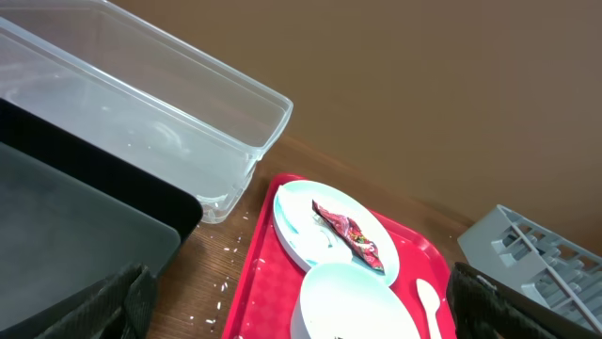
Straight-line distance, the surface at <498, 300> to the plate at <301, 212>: 0.347 meters.
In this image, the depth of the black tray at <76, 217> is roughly 0.262 meters.
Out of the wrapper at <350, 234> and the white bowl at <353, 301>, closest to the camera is the white bowl.
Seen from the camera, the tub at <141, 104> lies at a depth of 0.281 meters.
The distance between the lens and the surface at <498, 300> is 0.071 meters.
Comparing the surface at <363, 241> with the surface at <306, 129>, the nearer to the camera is the surface at <363, 241>.
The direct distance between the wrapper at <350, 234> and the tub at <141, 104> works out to 0.283 meters.
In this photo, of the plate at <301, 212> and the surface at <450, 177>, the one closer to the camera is the plate at <301, 212>.
